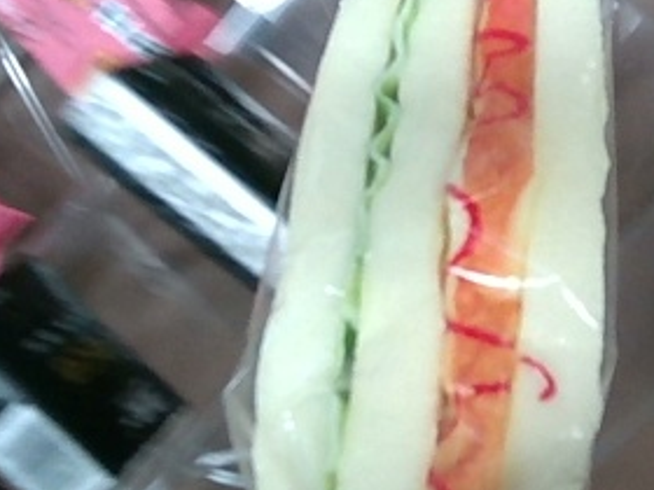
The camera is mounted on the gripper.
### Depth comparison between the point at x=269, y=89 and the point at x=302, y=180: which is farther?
the point at x=269, y=89

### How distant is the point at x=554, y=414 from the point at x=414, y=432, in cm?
roughly 2 cm

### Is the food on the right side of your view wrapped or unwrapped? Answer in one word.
Wrapped

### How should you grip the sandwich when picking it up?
Grip it gently by its sides so the soft bread isn't squashed.

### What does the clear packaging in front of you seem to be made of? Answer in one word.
Plastic

